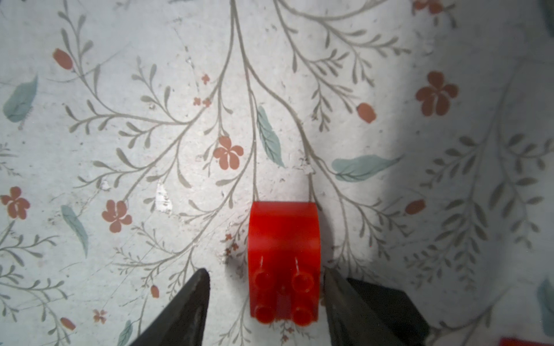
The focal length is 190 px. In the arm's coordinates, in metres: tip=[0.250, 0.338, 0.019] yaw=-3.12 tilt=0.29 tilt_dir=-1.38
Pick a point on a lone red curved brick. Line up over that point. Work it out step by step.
Lone red curved brick: at (283, 237)
Spot straight below the gripper: (269, 280)
Offset right in the image ≈ 0.007 m
Offset up in the image ≈ 0.025 m
Image right, in the arm's axes = (cos(yaw), sin(yaw)) = (cos(-3.12), sin(-3.12)) = (-1.000, -0.022)
Image up, in the arm's axes = (-sin(yaw), cos(yaw)) = (0.022, -1.000)
Move = offset right × image right + offset up × image up = 0.007 × (-1.000, -0.022) + 0.025 × (0.022, -1.000) = (-0.006, -0.025) m
Target = tip + move = (0.250, 0.338) + (-0.006, -0.025) = (0.244, 0.313) m
Distance to move = √((-0.006)² + (-0.025)²) = 0.026 m
Lined up before the move (within 0.02 m)? 0.026 ≥ 0.02, so no
